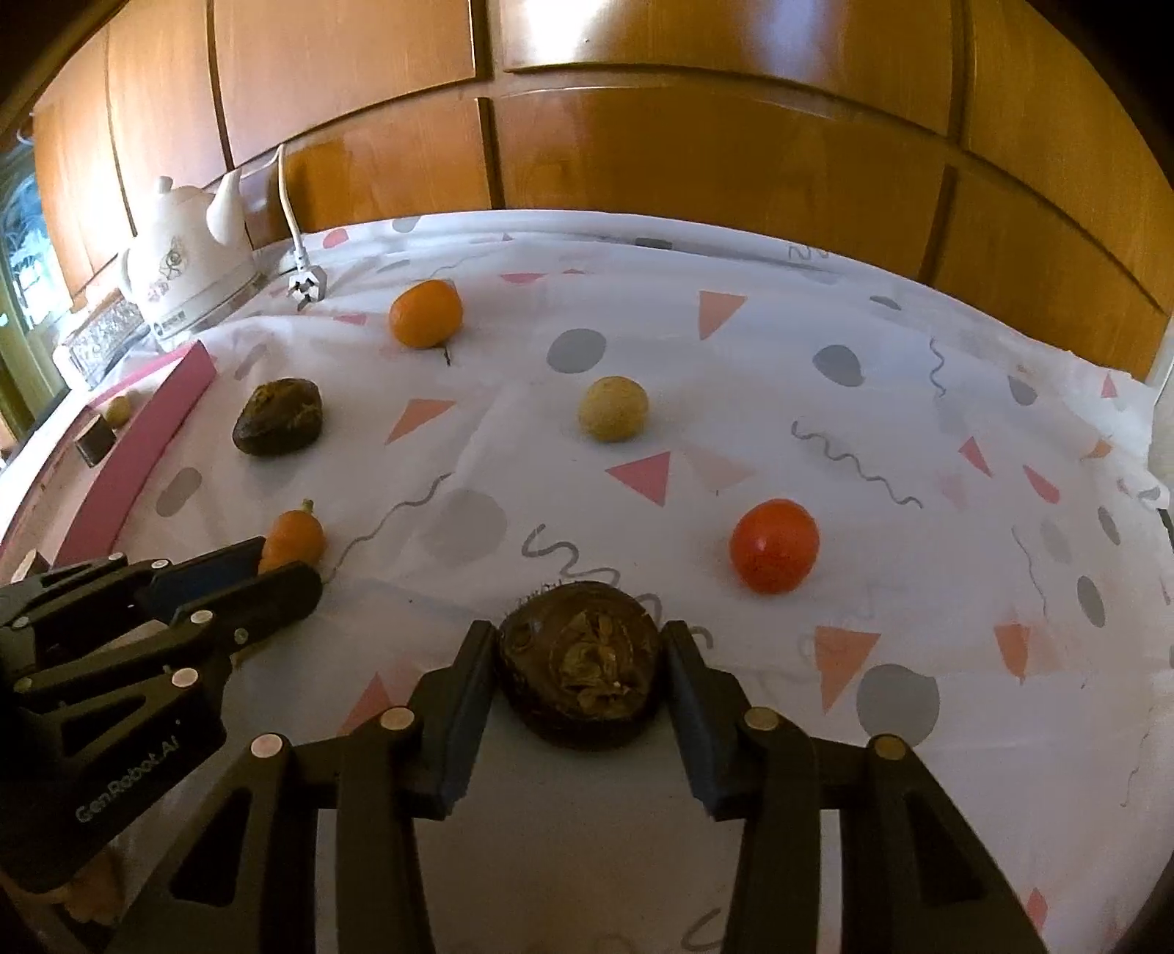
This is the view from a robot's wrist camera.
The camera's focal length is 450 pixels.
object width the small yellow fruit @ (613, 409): 2.6 centimeters
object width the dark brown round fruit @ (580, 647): 3.9 centimeters
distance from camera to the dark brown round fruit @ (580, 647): 9.9 centimeters
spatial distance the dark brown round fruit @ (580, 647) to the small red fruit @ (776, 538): 6.2 centimeters
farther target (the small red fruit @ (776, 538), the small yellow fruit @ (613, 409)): the small yellow fruit
